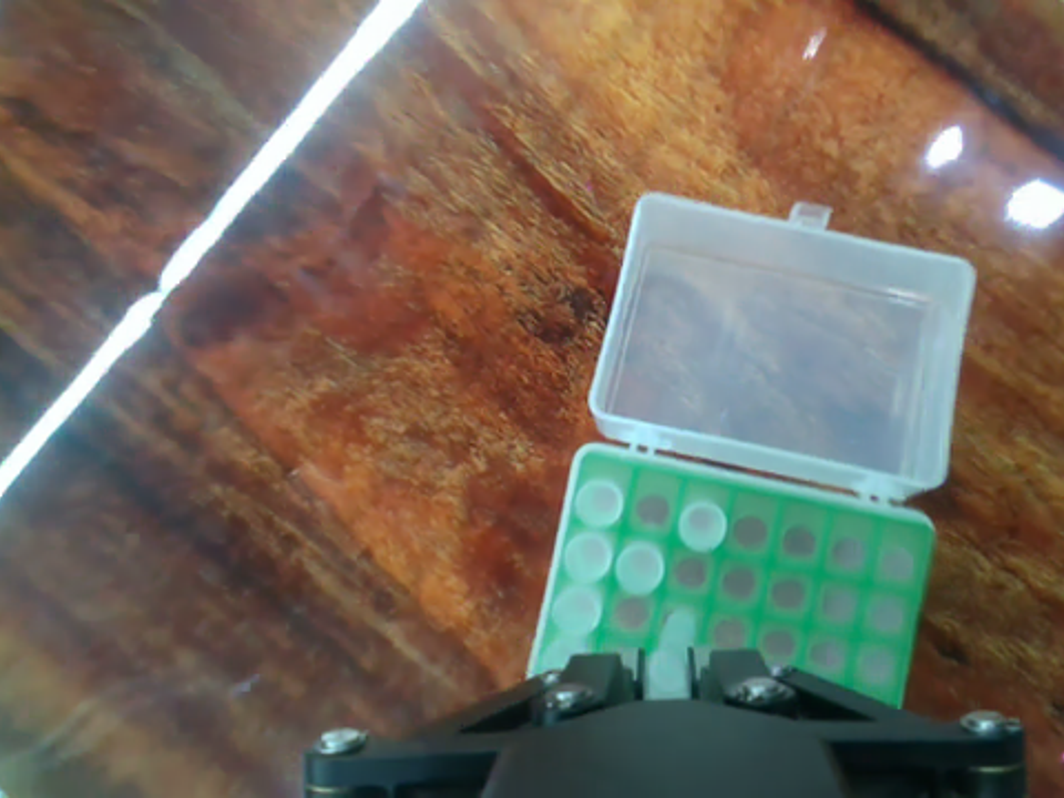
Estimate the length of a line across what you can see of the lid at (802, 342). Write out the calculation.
Physical size: about 13.9 cm
Endpoints: (614, 302), (957, 375)
Apparent size = sqrt((957 - 614)^2 + (375 - 302)^2) = 351 px
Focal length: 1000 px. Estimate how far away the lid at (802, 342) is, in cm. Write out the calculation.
Depth = focal length * physical size / apparent size = 1000 * 13.9 / 351 = 39.6 cm
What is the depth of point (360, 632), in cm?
47.0
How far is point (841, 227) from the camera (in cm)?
47.1
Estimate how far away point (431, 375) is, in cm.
47.0
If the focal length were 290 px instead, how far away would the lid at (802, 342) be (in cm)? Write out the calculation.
Depth = focal length * physical size / apparent size = 290 * 13.9 / 351 = 11.5 cm
